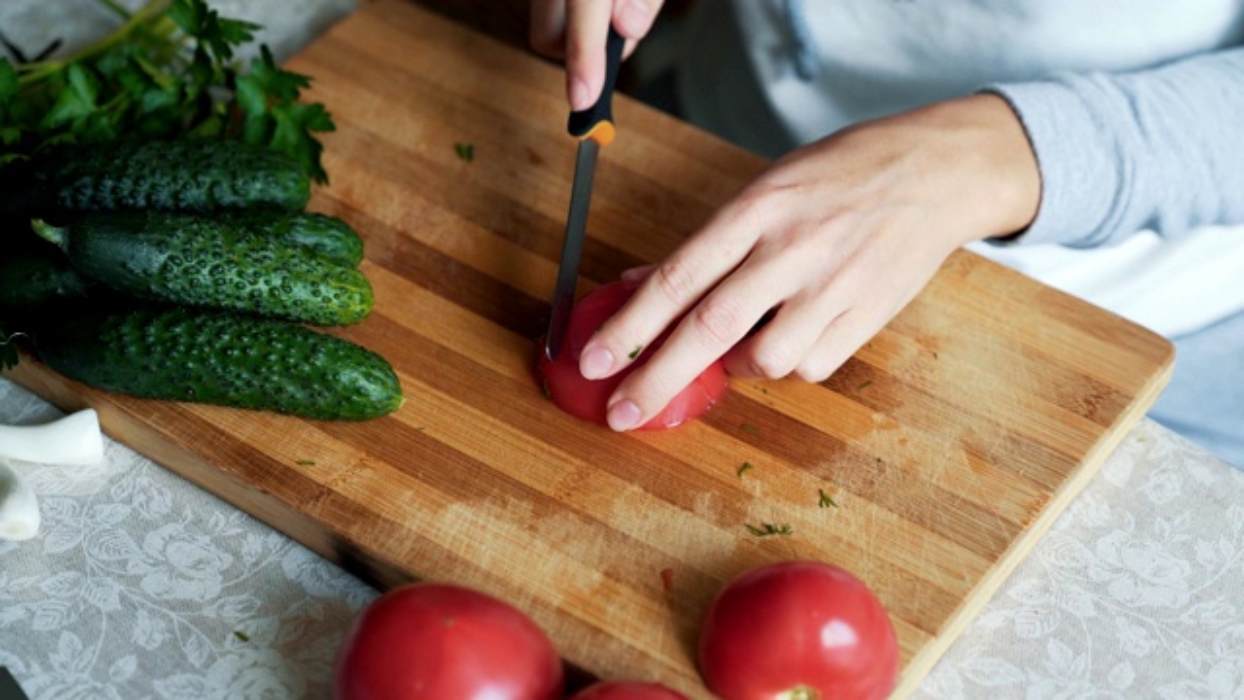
**Question:** The surface at (483, 199): how much farther than the green cucumber seen at (220, 362)? Roughly is fine.
**Answer:** About 12 cm

**Question:** please estimate depth for the surface at (486, 343)
Roughly is fine.
**Answer:** About 76 cm

**Question:** Taking depth into account, what's the distance between the knife seen at (580, 195) and the green cucumber seen at (220, 362)? Roughly is fine.
**Answer:** About 14 cm

**Question:** Depth of the knife from the viewer? Roughly is fine.
**Answer:** About 73 cm

**Question:** Please verify whether the lens is less than 60 cm from the surface at (1225, 512).
**Answer:** No

